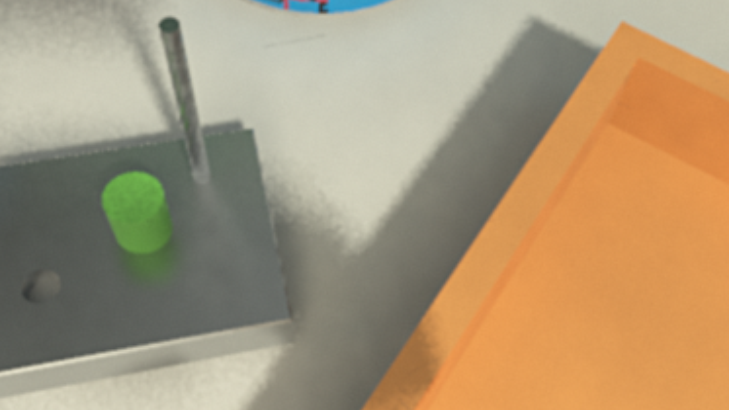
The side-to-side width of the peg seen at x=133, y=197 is 1.4 cm.
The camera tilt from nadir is 32 deg.
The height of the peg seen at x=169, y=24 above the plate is 5.4 cm.
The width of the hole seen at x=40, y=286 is 0.9 cm.
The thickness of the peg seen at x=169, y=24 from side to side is 0.4 cm.
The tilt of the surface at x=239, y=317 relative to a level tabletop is 1 deg.
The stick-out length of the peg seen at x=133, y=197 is 1.4 cm.
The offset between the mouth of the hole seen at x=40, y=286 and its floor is 0.6 cm.
